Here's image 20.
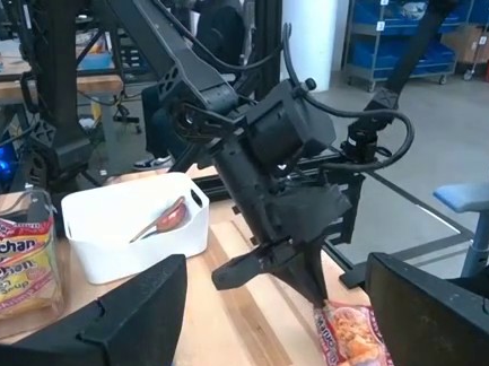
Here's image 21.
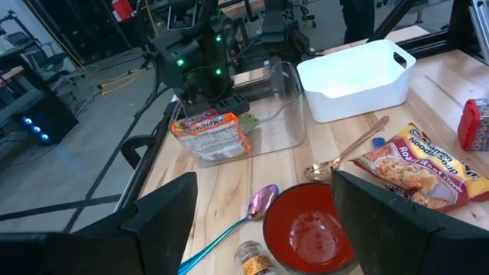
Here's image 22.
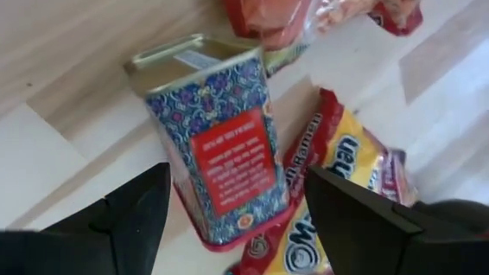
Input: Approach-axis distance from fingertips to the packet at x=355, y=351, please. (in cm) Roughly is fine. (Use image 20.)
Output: 20 centimeters
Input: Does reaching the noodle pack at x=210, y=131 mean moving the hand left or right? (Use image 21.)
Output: Left
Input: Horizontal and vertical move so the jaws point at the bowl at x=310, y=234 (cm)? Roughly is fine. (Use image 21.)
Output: 7 centimeters to the right, then 16 centimeters down
